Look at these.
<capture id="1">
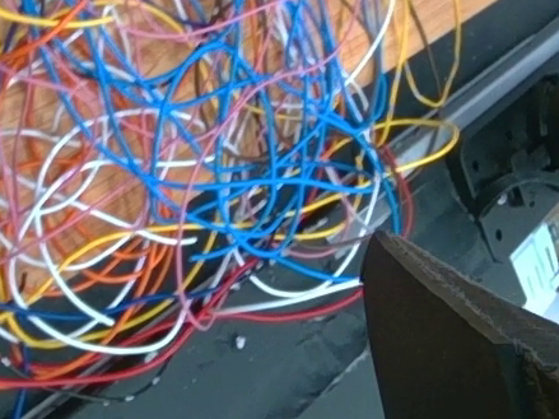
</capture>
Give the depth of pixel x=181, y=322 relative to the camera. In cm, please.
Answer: 30
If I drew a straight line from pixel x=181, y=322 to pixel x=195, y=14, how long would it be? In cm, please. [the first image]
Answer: 12
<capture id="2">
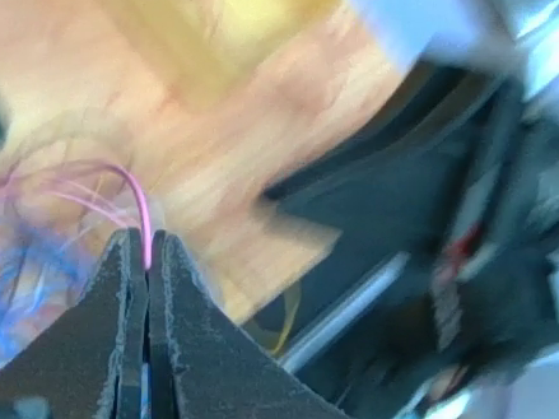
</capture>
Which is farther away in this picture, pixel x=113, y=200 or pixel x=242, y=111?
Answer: pixel x=242, y=111
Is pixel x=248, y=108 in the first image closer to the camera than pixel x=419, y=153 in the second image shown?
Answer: yes
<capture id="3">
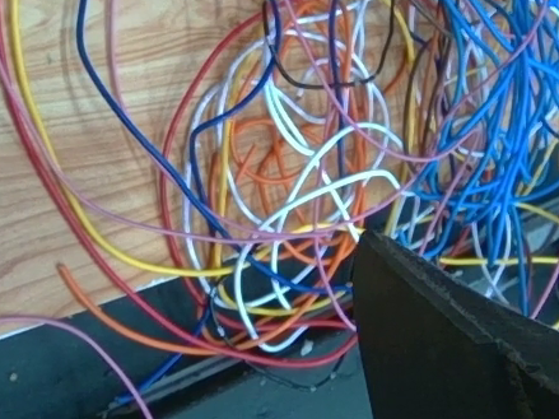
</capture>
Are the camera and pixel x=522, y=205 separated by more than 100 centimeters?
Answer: no
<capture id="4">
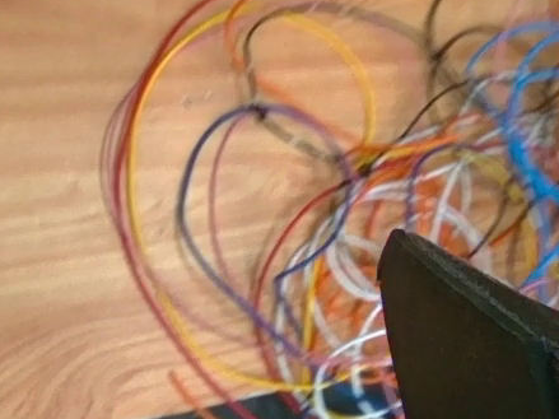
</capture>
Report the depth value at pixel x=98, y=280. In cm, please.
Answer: 30
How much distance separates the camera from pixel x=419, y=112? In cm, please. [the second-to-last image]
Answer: 33
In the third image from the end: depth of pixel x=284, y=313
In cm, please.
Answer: 61
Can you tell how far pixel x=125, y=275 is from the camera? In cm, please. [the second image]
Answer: 12
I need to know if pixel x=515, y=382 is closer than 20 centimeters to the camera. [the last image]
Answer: yes
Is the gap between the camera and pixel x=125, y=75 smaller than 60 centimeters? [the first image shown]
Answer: yes
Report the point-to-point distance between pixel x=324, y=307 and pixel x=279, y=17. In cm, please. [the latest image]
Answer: 12
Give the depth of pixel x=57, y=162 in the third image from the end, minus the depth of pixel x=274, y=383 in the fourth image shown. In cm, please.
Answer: 21
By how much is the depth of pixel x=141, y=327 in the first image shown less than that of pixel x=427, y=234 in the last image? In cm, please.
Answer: 5
